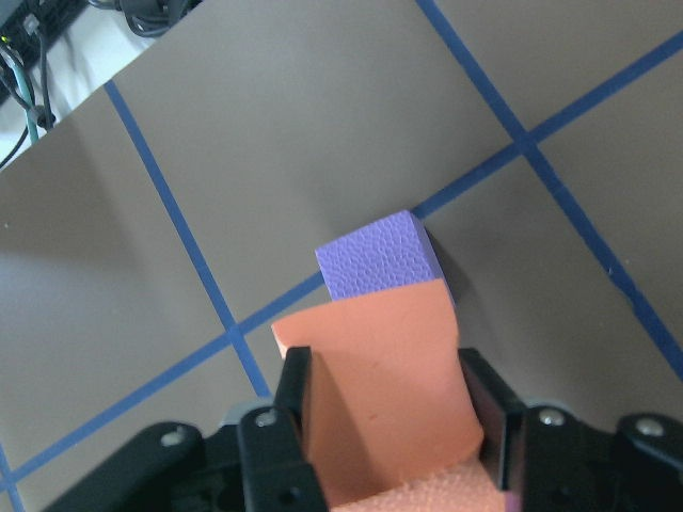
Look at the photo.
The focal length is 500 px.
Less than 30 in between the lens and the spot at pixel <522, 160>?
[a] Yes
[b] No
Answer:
a
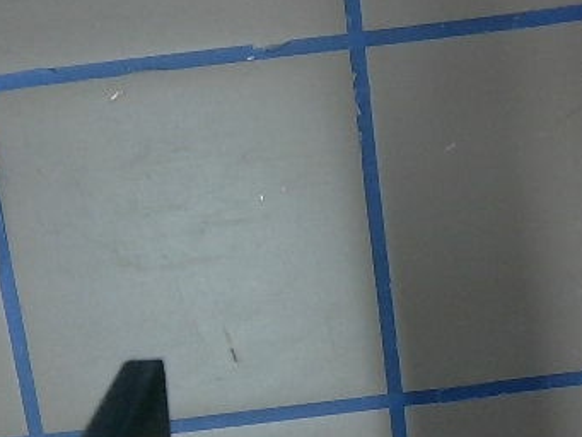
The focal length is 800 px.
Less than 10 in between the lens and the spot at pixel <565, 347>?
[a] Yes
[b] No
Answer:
b
